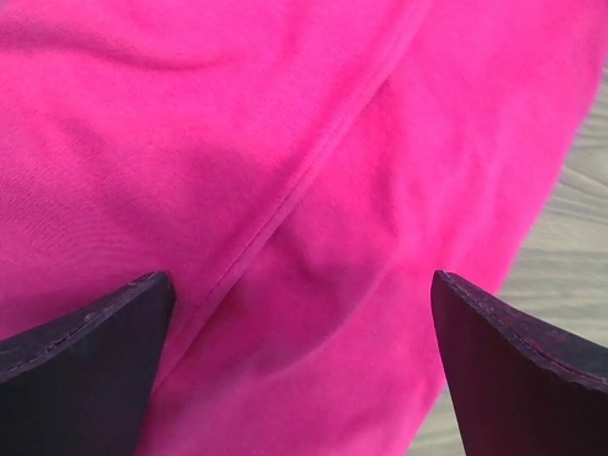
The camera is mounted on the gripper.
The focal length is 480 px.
Operator: Depth ordering question: pixel (10, 22) in front of pixel (579, 323) relative to the camera?
Robot: yes
Operator: Work out how far pixel (46, 376) is from the camera's viewpoint. Tell me briefly.
Robot: 8.5 cm, roughly.
Operator: What's the camera depth reading for pixel (279, 238)? Tell me briefly.
Robot: Somewhere near 16.8 cm.
Operator: Where along the depth axis is pixel (15, 16), counting from the camera? Tell me briefly.
Robot: Pixel (15, 16) sits about 13.0 cm away.
Operator: Looking at this photo, what's the depth of pixel (599, 321)? Tell me briefly.
Robot: Somewhere near 24.3 cm.
Operator: How far from the camera would you say pixel (35, 160) is? Tell me briefly.
Robot: It's 13.5 cm away.
